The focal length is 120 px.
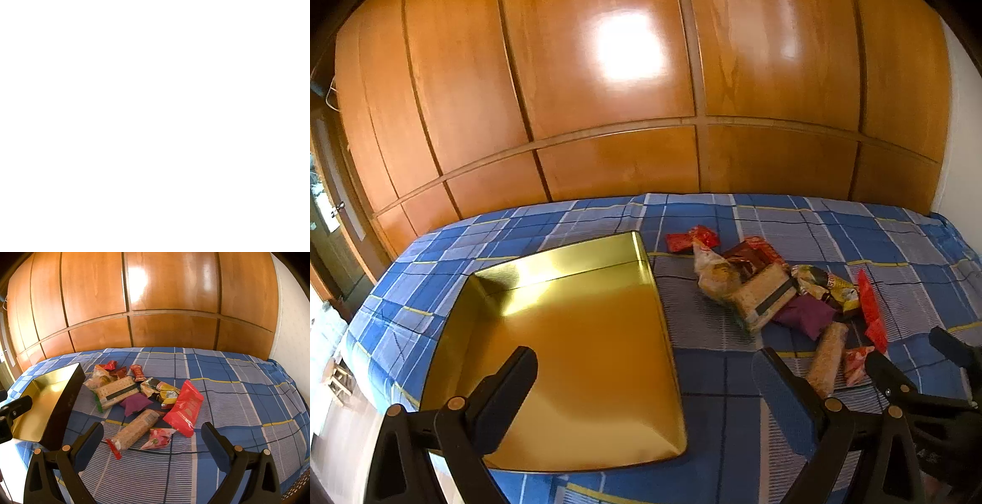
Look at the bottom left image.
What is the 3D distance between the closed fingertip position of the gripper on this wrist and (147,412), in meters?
0.077

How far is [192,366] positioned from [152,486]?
13.30 inches

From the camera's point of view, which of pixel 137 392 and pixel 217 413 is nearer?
pixel 217 413

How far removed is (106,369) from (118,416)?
0.571 feet

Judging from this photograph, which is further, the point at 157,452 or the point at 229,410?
the point at 229,410

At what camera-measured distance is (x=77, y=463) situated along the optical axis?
0.173 feet

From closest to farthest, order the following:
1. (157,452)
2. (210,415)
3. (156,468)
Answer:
(156,468) → (157,452) → (210,415)

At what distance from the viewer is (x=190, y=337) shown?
47.5 centimetres

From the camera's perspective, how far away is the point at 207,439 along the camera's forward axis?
8.8 cm

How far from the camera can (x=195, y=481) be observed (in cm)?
12.2

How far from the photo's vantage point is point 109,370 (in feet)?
1.124

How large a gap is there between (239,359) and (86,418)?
0.579 meters

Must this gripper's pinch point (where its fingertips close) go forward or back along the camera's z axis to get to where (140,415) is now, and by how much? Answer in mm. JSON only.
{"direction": "forward", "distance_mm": 74}

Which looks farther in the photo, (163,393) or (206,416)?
(163,393)

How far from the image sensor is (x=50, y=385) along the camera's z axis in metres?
0.333

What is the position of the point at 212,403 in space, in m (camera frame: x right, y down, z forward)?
(0.134, 0.036, 0.242)

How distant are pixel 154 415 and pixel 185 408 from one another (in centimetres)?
5.5

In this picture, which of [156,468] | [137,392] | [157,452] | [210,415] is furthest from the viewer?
[137,392]

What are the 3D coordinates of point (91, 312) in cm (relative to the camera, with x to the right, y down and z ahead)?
(-29.4, -36.0, 43.7)

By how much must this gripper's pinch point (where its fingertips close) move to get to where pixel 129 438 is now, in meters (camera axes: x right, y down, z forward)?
(-0.036, 0.042, 0.040)

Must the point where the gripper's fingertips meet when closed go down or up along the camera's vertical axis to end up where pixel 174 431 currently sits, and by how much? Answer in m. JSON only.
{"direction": "down", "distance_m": 0.036}

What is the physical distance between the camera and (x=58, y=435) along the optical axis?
16.4 cm

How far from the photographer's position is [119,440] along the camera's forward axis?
0.163m

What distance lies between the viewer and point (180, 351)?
0.448 m

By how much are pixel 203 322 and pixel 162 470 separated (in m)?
0.527

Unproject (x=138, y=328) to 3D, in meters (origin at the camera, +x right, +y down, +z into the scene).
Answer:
(-0.064, -0.260, 0.484)

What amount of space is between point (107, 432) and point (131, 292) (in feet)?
1.668
